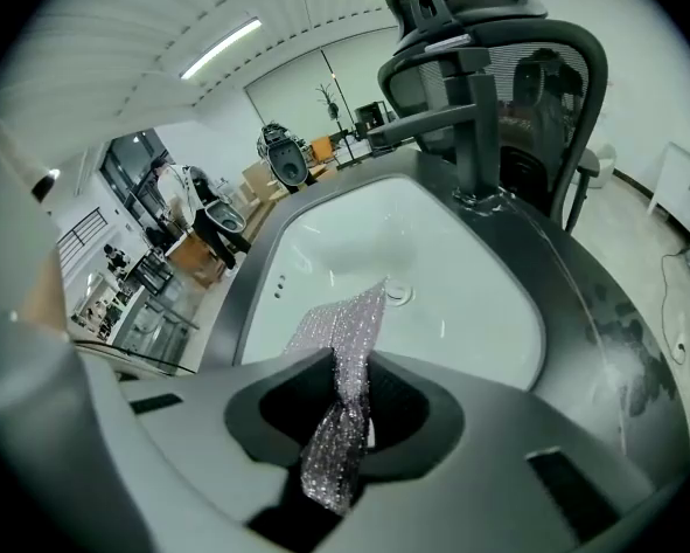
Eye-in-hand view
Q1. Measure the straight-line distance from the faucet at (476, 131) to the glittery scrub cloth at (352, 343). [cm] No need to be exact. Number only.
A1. 23

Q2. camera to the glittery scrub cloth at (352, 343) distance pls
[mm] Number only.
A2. 98

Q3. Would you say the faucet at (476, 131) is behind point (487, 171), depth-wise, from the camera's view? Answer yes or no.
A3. no

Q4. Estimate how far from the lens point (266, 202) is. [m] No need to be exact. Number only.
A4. 3.62

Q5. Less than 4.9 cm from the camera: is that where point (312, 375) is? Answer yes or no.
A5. no

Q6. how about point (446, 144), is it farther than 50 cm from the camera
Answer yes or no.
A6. no

